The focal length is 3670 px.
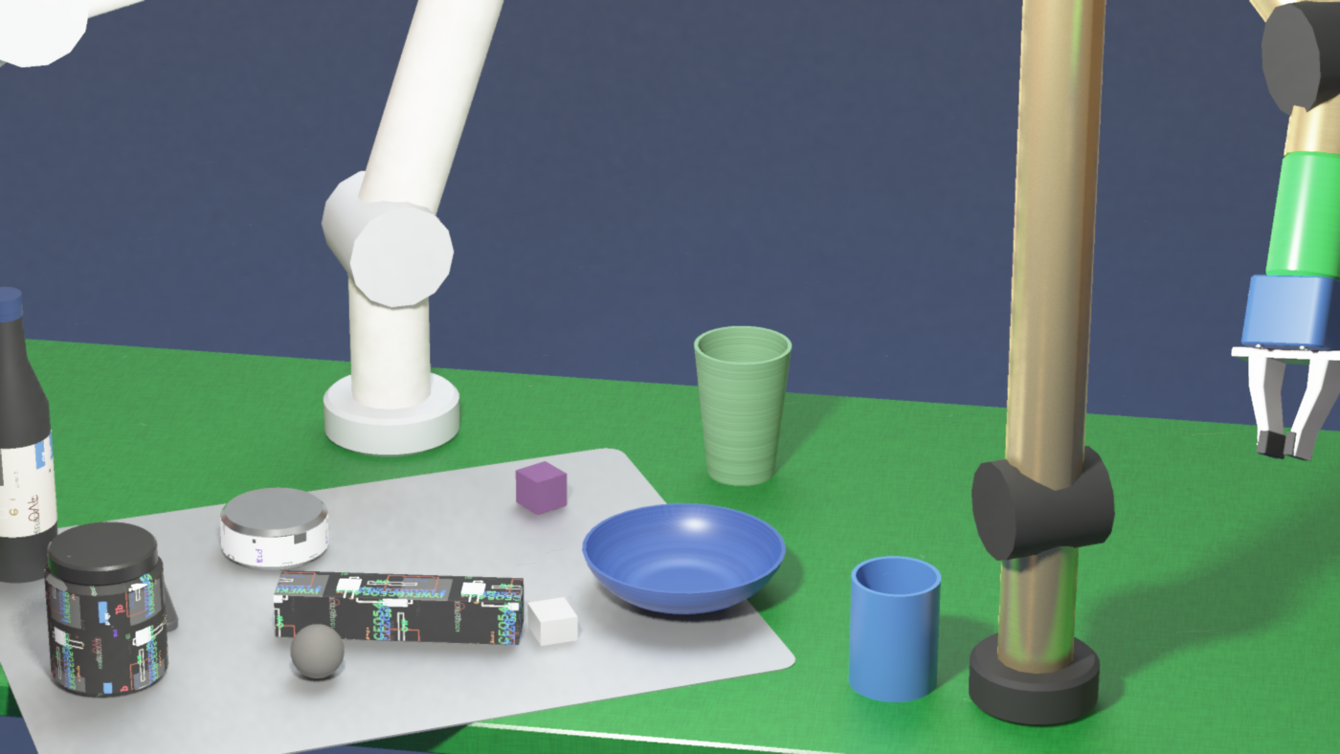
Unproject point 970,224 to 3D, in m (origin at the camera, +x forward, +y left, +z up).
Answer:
(5.814, -0.475, 0.242)

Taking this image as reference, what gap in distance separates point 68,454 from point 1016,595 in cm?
87.7

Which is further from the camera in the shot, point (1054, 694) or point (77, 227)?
point (77, 227)

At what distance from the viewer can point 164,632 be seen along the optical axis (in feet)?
8.868

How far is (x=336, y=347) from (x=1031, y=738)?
2.820m

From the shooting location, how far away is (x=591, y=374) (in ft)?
17.260

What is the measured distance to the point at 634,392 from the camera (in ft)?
10.511

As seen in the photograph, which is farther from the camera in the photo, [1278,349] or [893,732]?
[893,732]

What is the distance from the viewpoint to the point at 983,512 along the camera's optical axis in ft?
8.657

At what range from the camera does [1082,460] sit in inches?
102.80

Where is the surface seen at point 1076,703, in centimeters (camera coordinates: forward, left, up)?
(265.7, -29.4, -23.7)

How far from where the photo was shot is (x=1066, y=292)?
254.3cm

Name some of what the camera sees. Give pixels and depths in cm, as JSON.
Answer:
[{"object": "mug", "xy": [894, 629], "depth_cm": 266.8}, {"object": "bowl", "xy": [683, 556], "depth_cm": 289.1}]

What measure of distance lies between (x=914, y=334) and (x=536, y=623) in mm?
2683

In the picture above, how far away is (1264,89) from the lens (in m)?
6.419

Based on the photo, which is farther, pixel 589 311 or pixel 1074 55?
pixel 589 311

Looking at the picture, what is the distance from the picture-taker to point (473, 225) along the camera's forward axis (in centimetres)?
579.9

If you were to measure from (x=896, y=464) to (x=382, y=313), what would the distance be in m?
0.447
